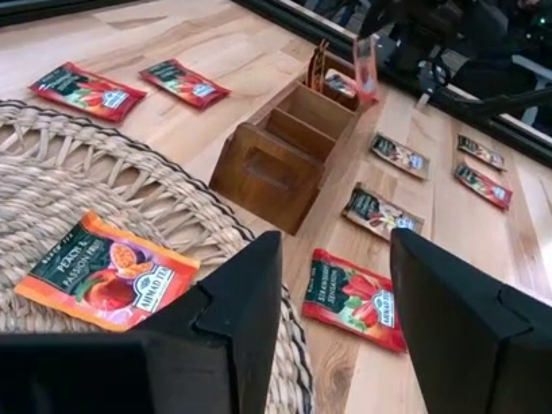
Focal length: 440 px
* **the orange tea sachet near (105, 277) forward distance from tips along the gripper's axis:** 4.1 in
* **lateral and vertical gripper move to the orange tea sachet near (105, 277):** left: 4.5 in; down: 3.0 in
